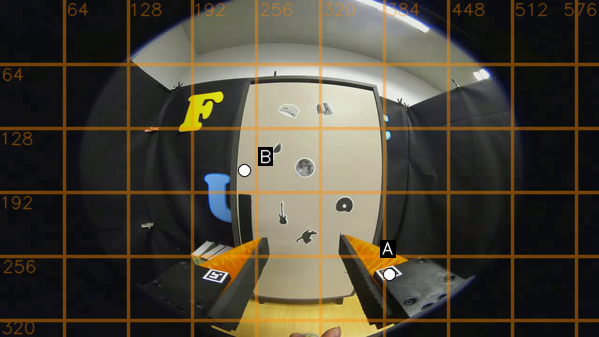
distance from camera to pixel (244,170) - 340 millimeters
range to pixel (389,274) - 60 millimeters
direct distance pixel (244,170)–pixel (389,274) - 346 millimeters
